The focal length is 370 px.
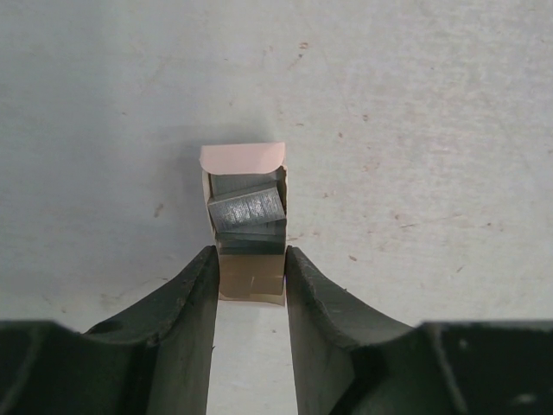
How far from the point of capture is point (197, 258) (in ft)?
0.410

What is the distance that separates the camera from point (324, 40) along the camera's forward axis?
0.414 ft

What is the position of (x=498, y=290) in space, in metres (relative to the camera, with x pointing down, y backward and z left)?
(0.037, -0.169, -0.098)

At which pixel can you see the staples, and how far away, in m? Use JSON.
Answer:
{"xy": [248, 212], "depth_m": 0.131}

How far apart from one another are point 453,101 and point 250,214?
0.083m

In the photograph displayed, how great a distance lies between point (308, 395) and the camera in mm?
83

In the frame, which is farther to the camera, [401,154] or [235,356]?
[235,356]

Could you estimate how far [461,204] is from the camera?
152 mm

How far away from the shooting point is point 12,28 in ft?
0.402

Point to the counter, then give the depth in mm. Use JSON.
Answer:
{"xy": [448, 130], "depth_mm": 139}

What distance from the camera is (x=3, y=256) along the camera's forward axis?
0.526 ft

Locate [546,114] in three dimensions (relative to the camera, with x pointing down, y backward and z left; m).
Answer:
(-0.033, -0.138, -0.096)

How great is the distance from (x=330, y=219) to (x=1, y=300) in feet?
0.527

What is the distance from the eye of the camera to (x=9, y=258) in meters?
0.161

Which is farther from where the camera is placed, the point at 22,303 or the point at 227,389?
the point at 227,389

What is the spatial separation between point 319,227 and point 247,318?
0.189 ft

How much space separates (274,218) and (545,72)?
0.346 ft

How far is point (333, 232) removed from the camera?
156mm
